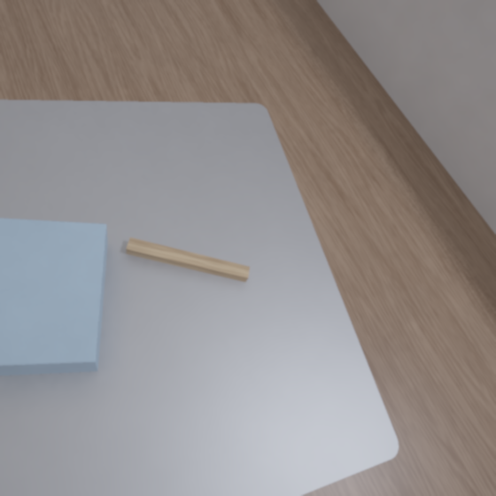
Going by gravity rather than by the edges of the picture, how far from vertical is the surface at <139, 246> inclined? 89°
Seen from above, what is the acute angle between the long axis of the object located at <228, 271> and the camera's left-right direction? 7°
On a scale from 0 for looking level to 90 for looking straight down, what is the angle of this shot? 57°
